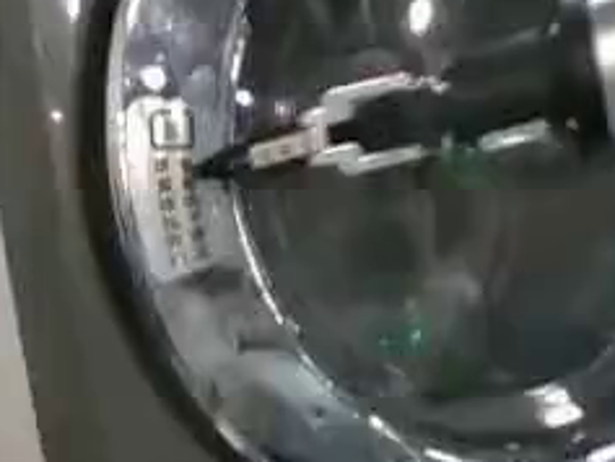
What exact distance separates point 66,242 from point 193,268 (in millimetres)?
86

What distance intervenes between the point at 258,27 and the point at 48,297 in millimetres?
210

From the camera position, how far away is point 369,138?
0.396 m

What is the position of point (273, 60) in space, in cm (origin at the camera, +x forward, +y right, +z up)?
(55.7, -2.1, 10.7)

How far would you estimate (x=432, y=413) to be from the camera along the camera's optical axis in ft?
1.854

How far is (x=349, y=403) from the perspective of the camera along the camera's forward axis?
50.8 centimetres

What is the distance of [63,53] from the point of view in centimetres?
52.5

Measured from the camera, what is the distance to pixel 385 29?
60.6 cm

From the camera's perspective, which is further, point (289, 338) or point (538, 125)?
point (289, 338)

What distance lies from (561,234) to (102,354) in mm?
345

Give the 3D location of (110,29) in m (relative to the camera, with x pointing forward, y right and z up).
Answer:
(0.511, -0.115, 0.116)

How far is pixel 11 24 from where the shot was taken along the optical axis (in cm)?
53.0

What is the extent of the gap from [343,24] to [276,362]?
238 millimetres

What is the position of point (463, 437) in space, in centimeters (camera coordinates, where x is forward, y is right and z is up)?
(54.7, 10.1, -13.5)

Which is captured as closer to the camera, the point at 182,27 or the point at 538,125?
the point at 538,125

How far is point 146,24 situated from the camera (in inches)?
19.79

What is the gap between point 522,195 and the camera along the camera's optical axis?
2.090 feet

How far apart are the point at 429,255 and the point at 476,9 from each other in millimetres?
177

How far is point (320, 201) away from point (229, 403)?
0.503 feet

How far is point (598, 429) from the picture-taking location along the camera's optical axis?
0.584 m
